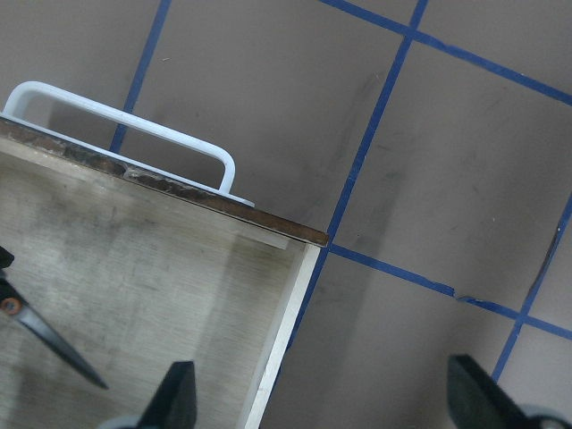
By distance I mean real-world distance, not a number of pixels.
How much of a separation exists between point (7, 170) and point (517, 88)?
0.484 metres

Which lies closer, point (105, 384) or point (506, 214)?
point (105, 384)

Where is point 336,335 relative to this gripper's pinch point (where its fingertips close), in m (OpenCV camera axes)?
(0.042, 0.075, 0.300)

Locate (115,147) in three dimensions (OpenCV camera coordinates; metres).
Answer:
(-0.177, -0.072, 0.429)

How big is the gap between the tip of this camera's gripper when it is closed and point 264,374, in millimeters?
144

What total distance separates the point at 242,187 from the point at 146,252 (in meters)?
0.139

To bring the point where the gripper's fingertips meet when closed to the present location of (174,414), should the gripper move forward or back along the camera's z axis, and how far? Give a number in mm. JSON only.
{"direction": "back", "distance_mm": 40}

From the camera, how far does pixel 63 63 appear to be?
0.418m

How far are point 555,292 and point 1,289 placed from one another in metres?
0.522

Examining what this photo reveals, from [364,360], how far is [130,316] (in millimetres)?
264

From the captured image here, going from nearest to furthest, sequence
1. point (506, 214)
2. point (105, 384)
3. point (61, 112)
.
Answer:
point (105, 384) → point (61, 112) → point (506, 214)

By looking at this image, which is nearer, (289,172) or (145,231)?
(145,231)

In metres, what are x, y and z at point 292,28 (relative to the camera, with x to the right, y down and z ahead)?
(0.006, -0.191, 0.422)

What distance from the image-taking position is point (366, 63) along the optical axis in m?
0.428

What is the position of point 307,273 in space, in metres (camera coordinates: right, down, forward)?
(0.014, 0.040, 0.294)

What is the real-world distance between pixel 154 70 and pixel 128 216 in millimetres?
176

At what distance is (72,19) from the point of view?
0.413 metres

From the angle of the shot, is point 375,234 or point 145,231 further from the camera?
point 375,234

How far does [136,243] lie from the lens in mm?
330

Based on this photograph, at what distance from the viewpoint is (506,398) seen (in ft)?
0.375

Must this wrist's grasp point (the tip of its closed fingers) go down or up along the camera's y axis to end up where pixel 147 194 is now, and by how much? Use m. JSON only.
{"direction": "up", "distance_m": 0.075}

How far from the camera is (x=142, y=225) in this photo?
1.085 ft

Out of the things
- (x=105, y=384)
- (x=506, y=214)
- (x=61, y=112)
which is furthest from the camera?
(x=506, y=214)

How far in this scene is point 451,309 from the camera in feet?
1.514

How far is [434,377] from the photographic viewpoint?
47.0 centimetres

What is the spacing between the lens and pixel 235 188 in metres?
0.438

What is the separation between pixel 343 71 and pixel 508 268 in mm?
281
